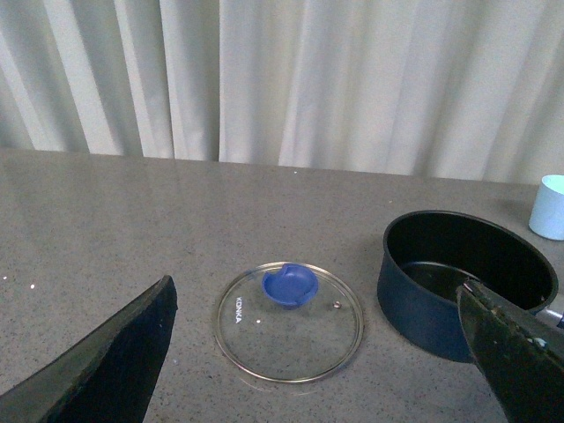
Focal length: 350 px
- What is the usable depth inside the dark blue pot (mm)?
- ~83 millimeters
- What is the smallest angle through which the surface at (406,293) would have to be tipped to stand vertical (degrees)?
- ~6°
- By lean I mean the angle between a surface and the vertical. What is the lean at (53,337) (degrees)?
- ~90°
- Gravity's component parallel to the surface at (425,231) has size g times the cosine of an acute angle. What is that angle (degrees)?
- ~1°
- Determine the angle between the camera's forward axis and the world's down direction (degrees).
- ~59°
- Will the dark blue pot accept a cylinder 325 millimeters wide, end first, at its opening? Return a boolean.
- false
